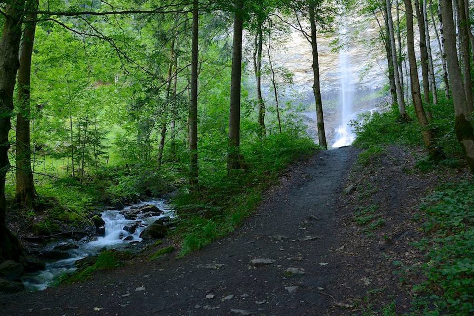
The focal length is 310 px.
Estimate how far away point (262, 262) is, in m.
4.832
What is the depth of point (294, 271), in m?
4.324
